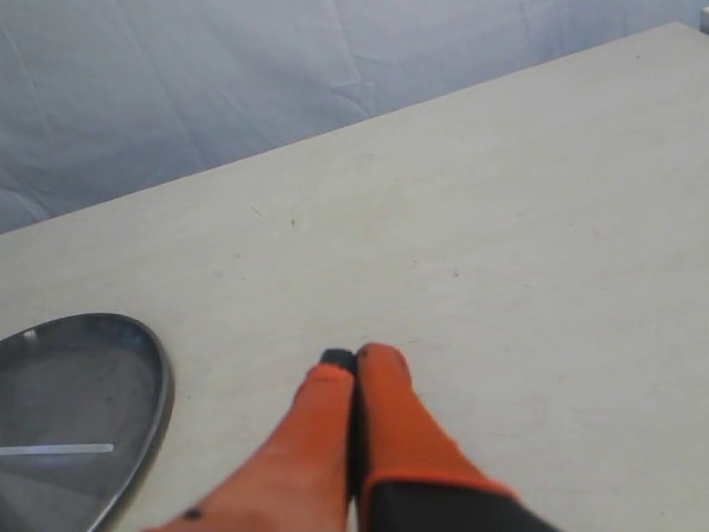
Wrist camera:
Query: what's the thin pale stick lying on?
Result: it's lying on the round dark grey dish.
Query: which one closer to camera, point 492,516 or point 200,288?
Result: Point 492,516.
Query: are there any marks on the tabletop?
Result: yes, it has a few small brownish spots scattered on it.
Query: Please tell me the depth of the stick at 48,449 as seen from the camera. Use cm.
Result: 39.6 centimeters.
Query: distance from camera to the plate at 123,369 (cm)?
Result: 43.4 centimeters.
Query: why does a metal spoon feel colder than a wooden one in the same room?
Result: metal conducts heat away from your hand faster than wood does.
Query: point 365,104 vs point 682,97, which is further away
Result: Point 365,104.
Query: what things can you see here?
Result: a table, round dish, thin stick, gripper and hanging sheet
